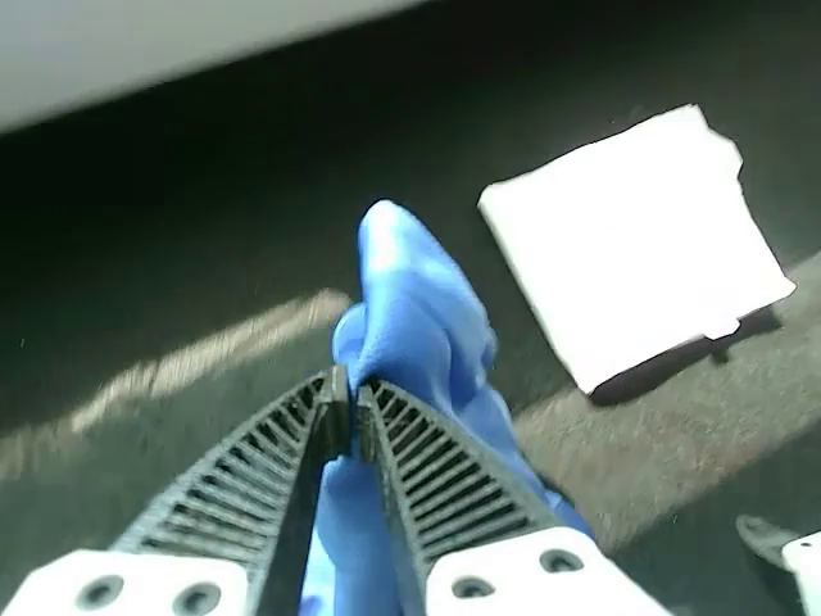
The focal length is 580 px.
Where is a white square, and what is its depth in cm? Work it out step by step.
Position in the image: (635, 245)
Endpoints: (591, 143), (697, 357)
Size in the image = √((697 - 591)² + (357 - 143)²) = 239 px
Real size ≈ 17.7 cm
Distance = focal length · real size / size in the image = 580 · 17.7 / 239 = 43.0 cm
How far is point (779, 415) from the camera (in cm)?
36.4
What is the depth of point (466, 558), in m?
0.077
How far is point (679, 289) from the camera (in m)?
0.398
